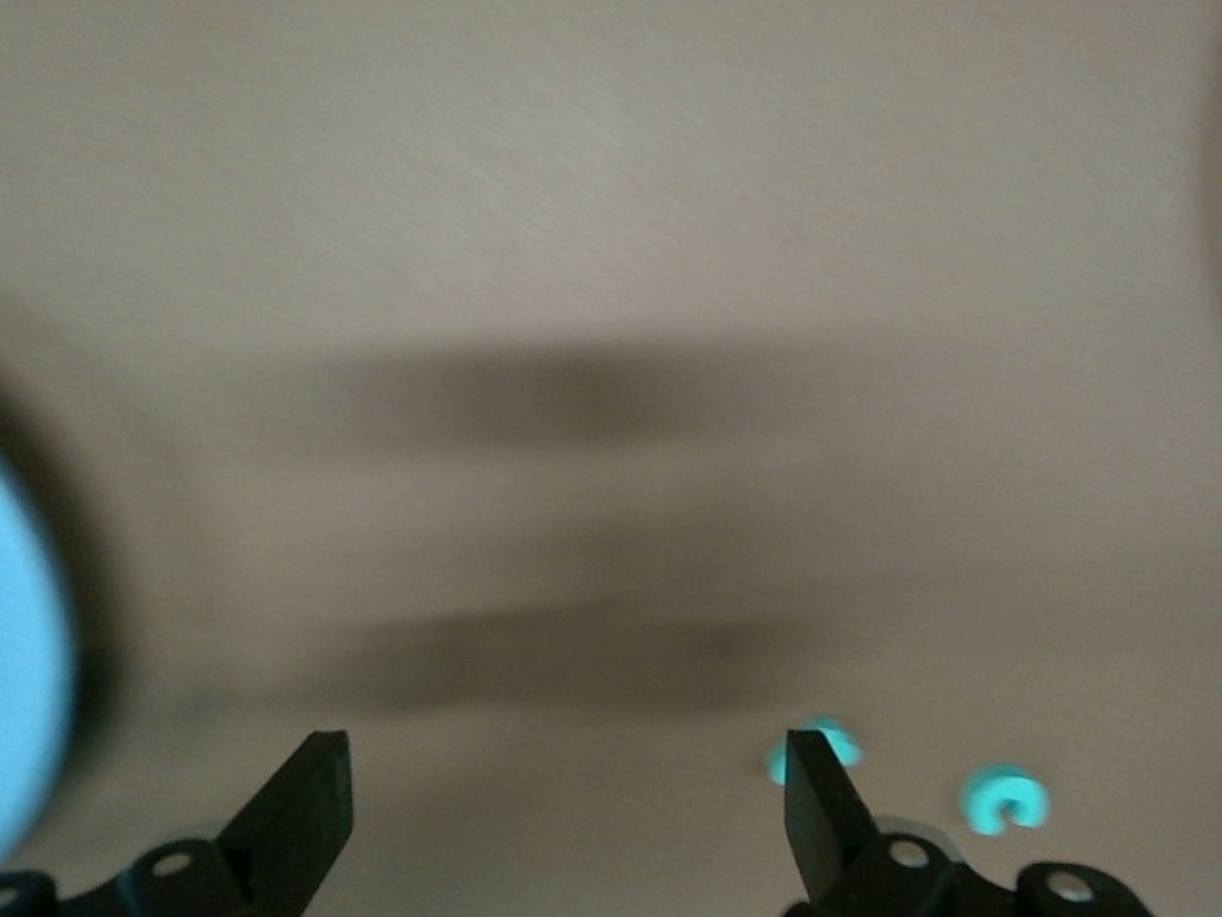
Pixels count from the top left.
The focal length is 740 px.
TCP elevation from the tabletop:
0.065 m
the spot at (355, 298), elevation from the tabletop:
0.000 m
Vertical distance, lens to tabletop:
0.211 m
